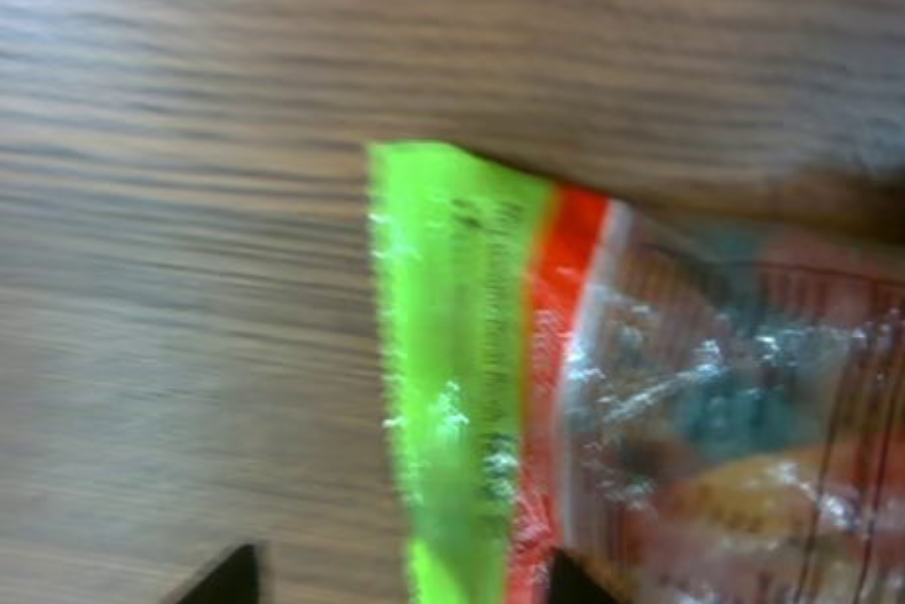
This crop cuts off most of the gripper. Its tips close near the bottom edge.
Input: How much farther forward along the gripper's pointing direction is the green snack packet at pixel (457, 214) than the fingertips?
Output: 1.6 cm forward.
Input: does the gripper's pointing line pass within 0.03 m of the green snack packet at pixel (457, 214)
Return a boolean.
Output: False
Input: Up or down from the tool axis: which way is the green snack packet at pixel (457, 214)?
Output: Up.
